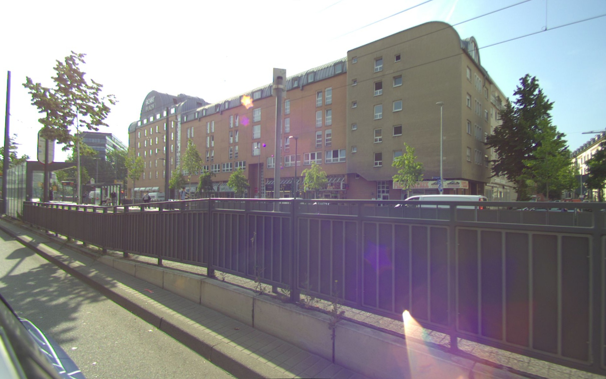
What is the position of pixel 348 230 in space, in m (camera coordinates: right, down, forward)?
(2.04, 1.68, 12.90)

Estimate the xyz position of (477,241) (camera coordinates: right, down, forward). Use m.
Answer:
(5.54, 1.60, 9.76)

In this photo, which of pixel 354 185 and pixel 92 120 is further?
pixel 354 185

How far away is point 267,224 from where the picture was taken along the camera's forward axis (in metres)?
16.1

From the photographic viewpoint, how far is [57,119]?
9.93m

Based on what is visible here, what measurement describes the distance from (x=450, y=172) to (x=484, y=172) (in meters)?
9.60

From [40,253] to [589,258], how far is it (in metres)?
13.5

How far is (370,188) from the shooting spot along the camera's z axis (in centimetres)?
3840

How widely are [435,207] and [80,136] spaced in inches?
571

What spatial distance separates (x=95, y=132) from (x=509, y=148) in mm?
36796

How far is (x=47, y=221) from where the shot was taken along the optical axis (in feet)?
33.0

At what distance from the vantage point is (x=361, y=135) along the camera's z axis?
37.8 m

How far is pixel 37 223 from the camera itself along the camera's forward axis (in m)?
11.3

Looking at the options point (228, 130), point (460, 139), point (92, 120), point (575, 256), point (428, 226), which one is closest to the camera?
point (575, 256)

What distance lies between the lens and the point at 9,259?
24.2ft

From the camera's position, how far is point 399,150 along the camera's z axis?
1361 inches

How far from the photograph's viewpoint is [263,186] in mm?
53661

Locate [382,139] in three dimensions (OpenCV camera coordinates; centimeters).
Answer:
(1043, -592, 3908)

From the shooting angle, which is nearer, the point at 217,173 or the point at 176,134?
the point at 217,173

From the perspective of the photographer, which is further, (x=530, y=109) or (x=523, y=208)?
(x=530, y=109)

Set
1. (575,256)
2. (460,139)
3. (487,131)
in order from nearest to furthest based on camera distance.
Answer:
(575,256) < (460,139) < (487,131)

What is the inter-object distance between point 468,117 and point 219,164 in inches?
1656

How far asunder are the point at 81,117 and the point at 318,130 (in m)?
34.7
